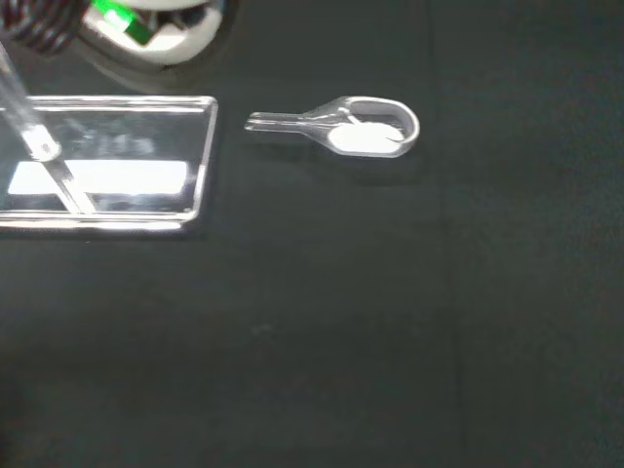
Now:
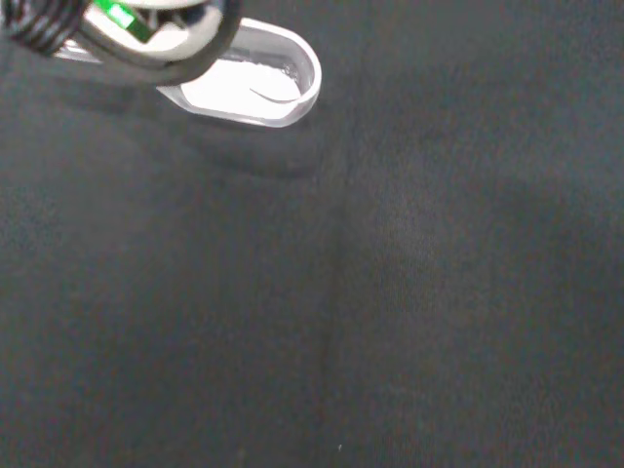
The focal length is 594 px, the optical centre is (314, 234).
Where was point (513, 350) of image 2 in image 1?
[557, 263]
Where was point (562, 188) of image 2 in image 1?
[572, 171]
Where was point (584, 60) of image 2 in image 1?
[575, 94]
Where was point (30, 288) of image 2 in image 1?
[269, 259]
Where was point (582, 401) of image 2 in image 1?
[602, 286]
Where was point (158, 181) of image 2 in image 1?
[327, 193]
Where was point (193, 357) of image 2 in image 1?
[372, 285]
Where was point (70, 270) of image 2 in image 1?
[289, 247]
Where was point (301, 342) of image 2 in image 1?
[433, 272]
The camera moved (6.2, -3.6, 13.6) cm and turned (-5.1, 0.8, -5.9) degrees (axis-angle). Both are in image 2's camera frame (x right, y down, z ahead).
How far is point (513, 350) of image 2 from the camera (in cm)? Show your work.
Same point in image 1: (557, 263)
Lens distortion: small
Without the rotation = (557, 263) rotated by (5.1, -0.8, 5.9) degrees = (545, 234)
Parallax in y = 234 - 350 = -116 px
Pixels from centre = 234 - 234 = 0 px
Depth = (focal length * move down - pixels from centre * move ahead) / parallax = (594 * (-3.6) - 0 * 13.6) / (-116) = (-2138.4 - 0) / (-116) = -2138.4 / (-116) = 18.4 cm
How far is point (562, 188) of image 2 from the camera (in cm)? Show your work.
Same point in image 1: (572, 171)
Lens distortion: small
Without the rotation = (572, 171) rotated by (5.1, -0.8, 5.9) degrees = (573, 144)
Parallax in y = 144 - 188 = -44 px
Pixels from centre = 144 - 234 = -90 px
Depth = (focal length * move down - pixels from centre * move ahead) / parallax = (594 * (-3.6) - (-90) * 13.6) / (-44) = (-2138.4 - (-1224)) / (-44) = -914.4 / (-44) = 20.8 cm
